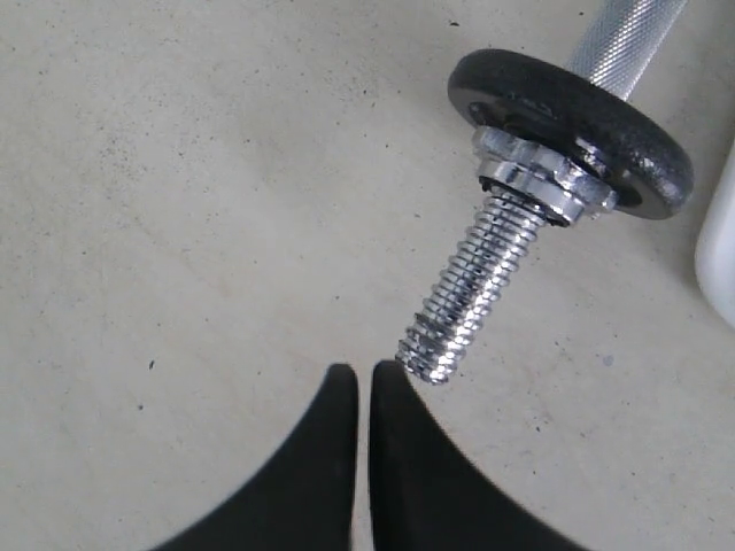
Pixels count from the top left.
[request] For this photo, is the spot at pixel (144,177) or the spot at pixel (689,528) closer to the camera?
[reply] the spot at pixel (689,528)
[request] need distance the spot at pixel (134,277) to the spot at pixel (24,464)
[reply] 12 centimetres
[request] If I'm looking through this camera, how far away is the spot at pixel (600,454)?
[reply] 24 centimetres
[request] does the spot at pixel (134,277) exceed 20 centimetres in distance from the camera
[reply] yes
[request] Identify the one closer to the camera: the spot at pixel (671,93) or the spot at pixel (24,464).
[reply] the spot at pixel (671,93)
[request] Range to the spot at pixel (102,327)?
[reply] 30 centimetres
